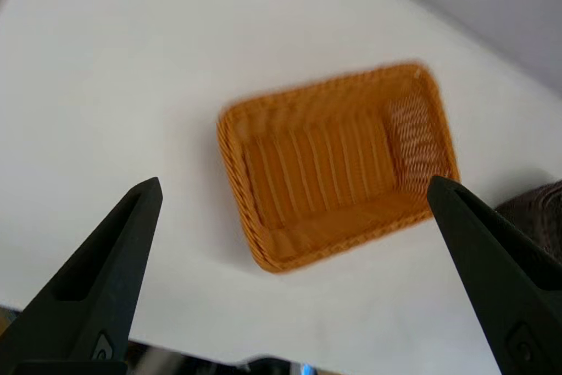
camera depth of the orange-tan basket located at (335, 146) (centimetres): 49
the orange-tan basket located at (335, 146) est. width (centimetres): 19
